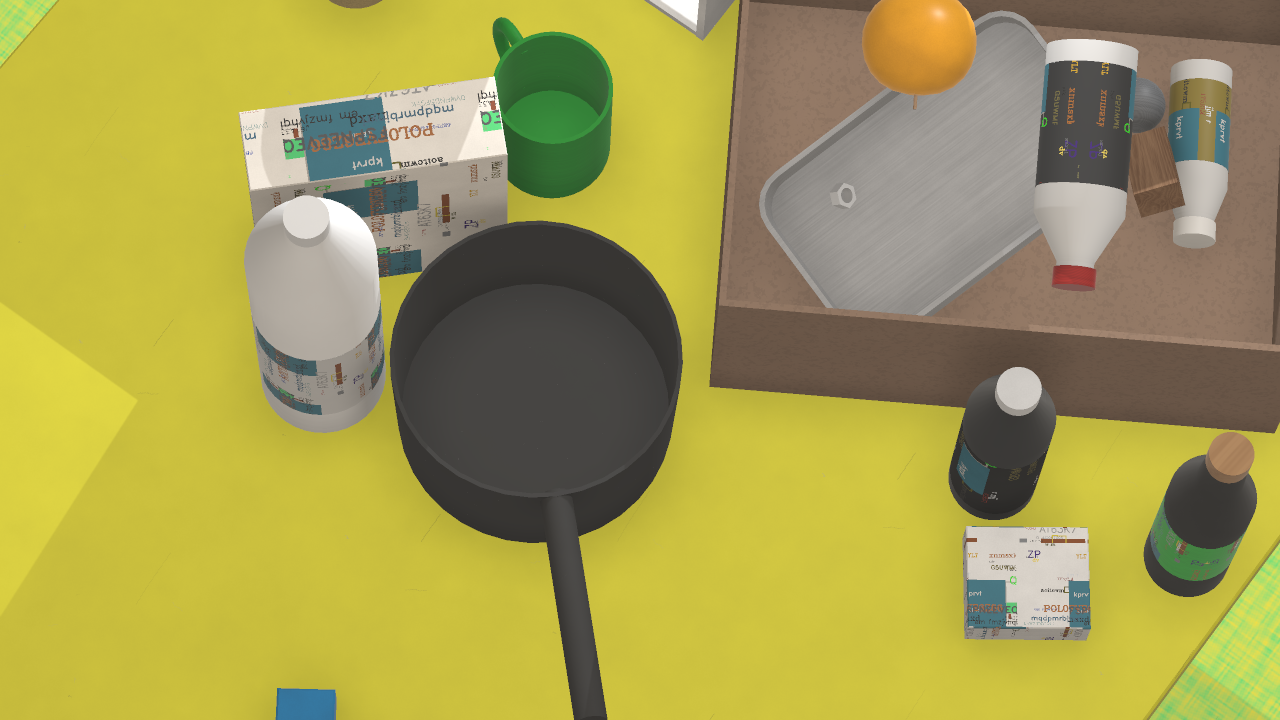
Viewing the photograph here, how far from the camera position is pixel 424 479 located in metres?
3.432

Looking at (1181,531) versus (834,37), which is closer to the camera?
(1181,531)

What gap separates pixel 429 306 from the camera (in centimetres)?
345.0

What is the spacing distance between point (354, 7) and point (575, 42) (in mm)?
199

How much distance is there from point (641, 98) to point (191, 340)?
36.9cm

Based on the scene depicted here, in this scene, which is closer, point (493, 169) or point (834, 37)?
point (493, 169)

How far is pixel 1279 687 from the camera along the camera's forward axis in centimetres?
415.9

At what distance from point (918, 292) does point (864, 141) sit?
11.4 centimetres

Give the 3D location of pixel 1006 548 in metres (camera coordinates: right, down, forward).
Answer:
(0.254, 0.130, 3.425)

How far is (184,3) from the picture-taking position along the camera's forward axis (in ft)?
11.736

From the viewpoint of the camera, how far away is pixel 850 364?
11.229 ft

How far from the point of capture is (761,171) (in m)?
3.542

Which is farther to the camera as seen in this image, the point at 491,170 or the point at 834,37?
the point at 834,37

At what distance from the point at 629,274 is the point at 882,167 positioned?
0.208 m

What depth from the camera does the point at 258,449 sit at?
3.468m

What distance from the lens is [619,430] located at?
136.80 inches

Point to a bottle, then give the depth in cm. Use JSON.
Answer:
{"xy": [316, 313], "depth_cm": 324.9}

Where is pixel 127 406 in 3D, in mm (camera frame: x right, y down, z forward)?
(-360, 33, 3476)
